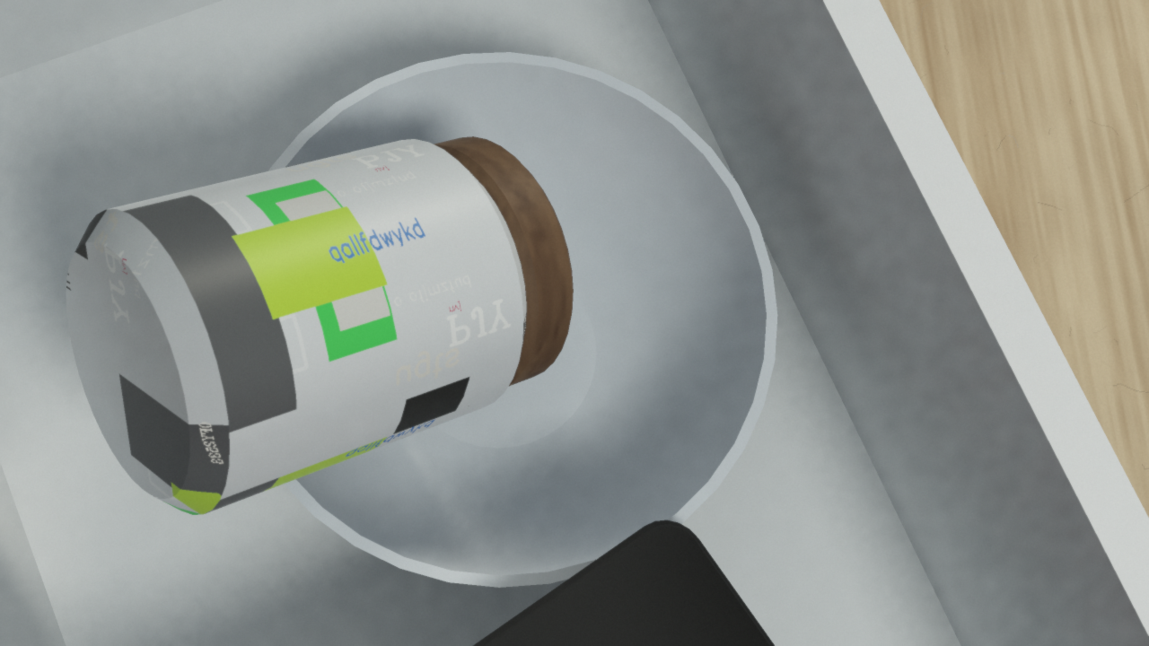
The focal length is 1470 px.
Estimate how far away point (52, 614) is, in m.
0.410
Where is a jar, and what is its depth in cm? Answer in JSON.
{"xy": [313, 313], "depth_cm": 31.7}
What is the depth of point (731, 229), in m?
0.410
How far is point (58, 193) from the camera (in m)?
0.443
